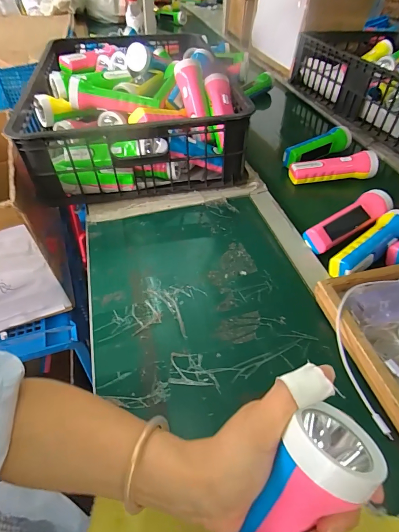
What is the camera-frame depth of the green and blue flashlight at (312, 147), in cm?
69.1
